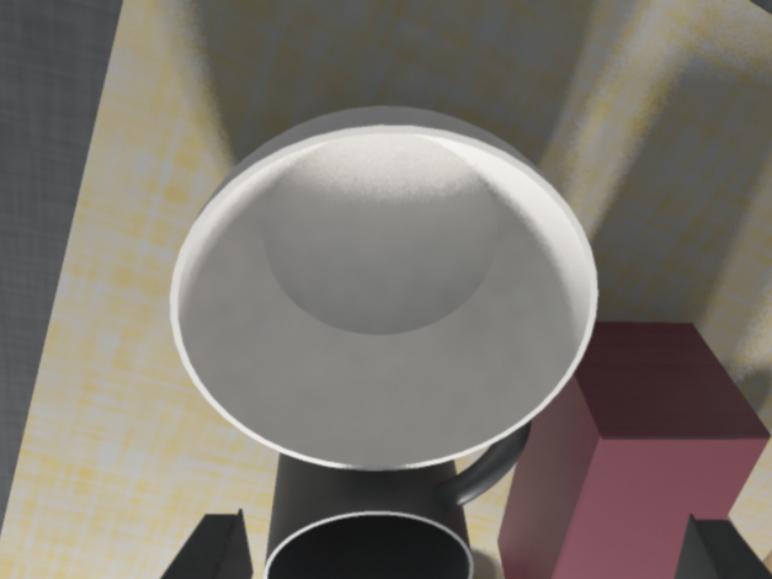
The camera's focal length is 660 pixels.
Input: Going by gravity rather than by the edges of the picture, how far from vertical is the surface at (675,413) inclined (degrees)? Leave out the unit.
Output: 0
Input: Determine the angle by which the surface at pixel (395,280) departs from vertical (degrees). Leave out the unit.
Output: 90
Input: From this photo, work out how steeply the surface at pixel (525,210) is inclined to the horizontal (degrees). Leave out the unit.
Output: 60
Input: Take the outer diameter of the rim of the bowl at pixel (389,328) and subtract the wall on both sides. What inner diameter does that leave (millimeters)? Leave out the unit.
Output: 109
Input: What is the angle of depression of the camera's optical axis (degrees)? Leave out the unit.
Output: 56
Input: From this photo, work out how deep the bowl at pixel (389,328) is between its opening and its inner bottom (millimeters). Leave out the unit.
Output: 46
